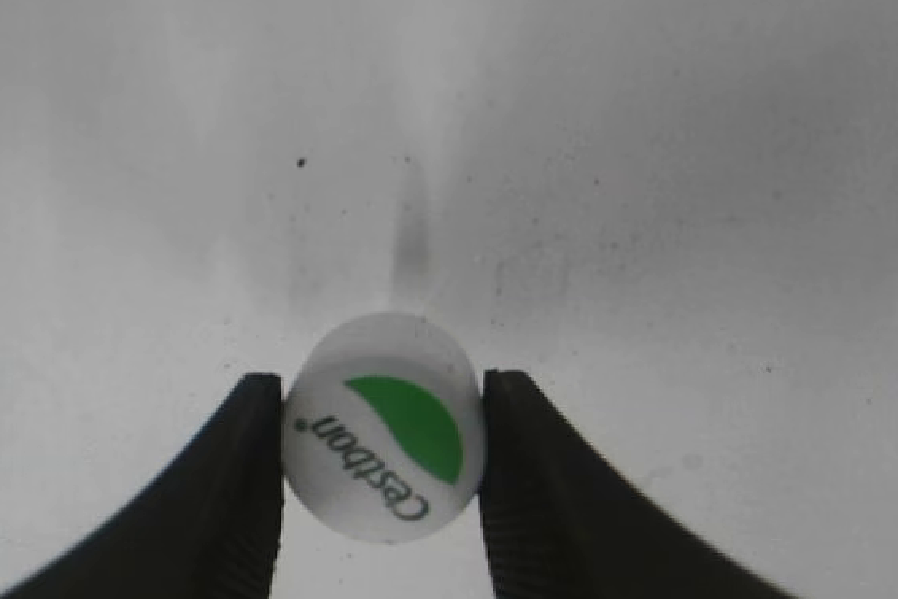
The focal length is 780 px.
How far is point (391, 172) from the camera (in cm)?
14.1
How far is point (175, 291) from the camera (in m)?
0.15
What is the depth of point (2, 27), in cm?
13.7
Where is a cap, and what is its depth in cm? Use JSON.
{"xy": [387, 448], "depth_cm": 11.2}
